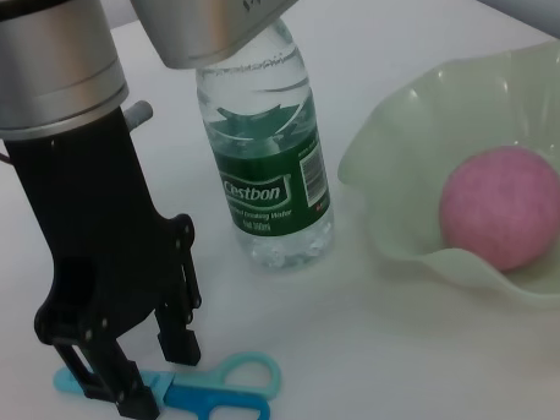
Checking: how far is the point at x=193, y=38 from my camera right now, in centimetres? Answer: It's roughly 27.0 cm from the lens.
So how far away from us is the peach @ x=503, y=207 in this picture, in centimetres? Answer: Roughly 36.4 cm from the viewpoint.
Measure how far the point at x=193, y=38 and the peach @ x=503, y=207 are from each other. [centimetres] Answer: Around 18.0 cm, point to point.
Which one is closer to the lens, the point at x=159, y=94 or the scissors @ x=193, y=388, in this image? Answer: The scissors @ x=193, y=388 is closer to the camera.
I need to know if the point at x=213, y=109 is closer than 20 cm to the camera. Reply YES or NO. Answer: NO
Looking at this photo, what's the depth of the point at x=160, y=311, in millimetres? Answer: I'd estimate 361 mm.
